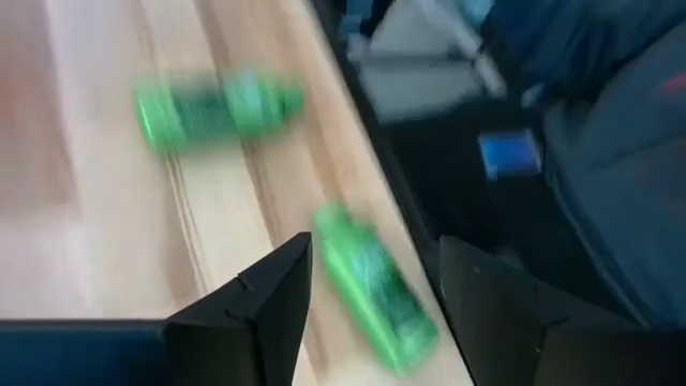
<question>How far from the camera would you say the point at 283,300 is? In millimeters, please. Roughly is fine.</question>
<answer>73 millimeters</answer>
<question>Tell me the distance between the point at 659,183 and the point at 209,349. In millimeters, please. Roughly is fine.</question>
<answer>548 millimeters</answer>
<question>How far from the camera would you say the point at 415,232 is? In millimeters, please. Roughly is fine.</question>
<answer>327 millimeters</answer>
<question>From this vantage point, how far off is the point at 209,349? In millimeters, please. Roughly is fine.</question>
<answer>42 millimeters</answer>
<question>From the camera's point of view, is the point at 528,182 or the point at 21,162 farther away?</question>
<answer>The point at 528,182</answer>
